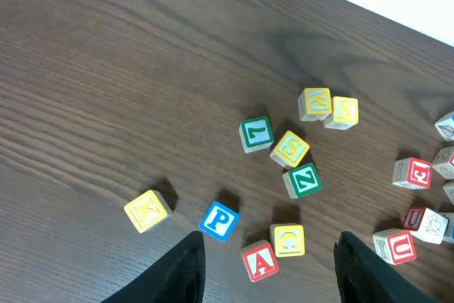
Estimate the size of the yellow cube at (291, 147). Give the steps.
Actual size ≈ 3.6 cm
Edges: (280, 164), (299, 138)
Size in the image = √((299 − 280)² + (164 − 138)²) = 32 px
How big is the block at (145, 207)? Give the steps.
Actual size ≈ 3.2 cm
Edges: (138, 196), (156, 224)
Size in the image = √((156 − 138)² + (224 − 196)²) = 33 px
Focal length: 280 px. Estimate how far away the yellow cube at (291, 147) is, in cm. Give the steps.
Distance = focal length × actual size ÷ size in the image = 280 × 3.6 ÷ 32 = 31.5 cm
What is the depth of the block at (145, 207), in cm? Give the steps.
Distance = focal length × actual size ÷ size in the image = 280 × 3.2 ÷ 33 = 27.2 cm
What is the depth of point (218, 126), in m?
0.321
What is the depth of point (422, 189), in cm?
34.6
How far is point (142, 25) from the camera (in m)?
0.330
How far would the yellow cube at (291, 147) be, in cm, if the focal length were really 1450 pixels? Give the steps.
Distance = focal length × actual size ÷ size in the image = 1450 × 3.6 ÷ 32 = 163.1 cm
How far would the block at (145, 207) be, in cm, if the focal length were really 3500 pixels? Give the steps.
Distance = focal length × actual size ÷ size in the image = 3500 × 3.2 ÷ 33 = 339.4 cm
